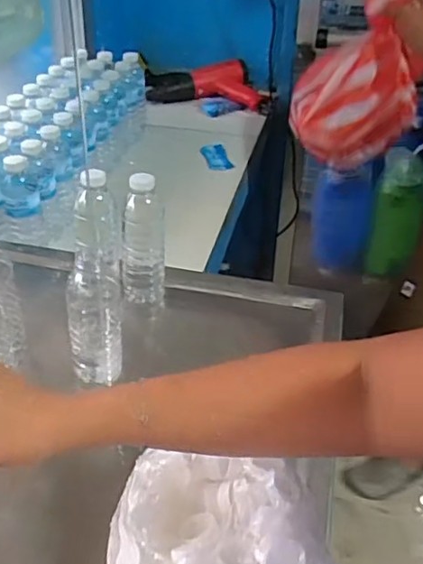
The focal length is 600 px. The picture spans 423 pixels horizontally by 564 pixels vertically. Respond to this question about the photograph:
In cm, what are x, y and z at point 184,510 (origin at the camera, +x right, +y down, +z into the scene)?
(-2.3, 18.7, 50.2)

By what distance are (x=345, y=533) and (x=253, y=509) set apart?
3.284ft

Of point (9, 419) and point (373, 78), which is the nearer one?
point (9, 419)

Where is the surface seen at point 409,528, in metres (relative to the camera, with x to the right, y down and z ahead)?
(0.426, 0.531, 1.356)

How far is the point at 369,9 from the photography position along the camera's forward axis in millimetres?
1061

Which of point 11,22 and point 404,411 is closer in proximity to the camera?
point 404,411

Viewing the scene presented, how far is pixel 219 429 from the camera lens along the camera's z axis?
0.435m

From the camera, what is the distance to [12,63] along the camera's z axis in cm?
114.9

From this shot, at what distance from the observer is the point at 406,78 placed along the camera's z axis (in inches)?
43.83

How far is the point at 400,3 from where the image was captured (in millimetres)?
1013

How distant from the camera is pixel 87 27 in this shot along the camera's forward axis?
56.87 inches

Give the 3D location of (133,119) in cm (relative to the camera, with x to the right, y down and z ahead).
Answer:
(-16.5, -34.1, 125.0)

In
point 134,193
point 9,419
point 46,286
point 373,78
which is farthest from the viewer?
point 373,78

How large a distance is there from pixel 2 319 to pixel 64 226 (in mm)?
373

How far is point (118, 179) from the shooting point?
118.3 cm

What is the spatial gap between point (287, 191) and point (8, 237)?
89.0 cm

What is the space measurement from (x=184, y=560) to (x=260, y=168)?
3.867ft

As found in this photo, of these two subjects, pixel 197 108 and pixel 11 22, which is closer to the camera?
pixel 11 22

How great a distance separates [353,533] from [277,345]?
0.779 meters

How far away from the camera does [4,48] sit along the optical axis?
1098mm

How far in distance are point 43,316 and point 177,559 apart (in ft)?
1.447

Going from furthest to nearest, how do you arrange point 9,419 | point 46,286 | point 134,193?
point 46,286, point 134,193, point 9,419

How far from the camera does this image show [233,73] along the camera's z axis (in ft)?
4.786
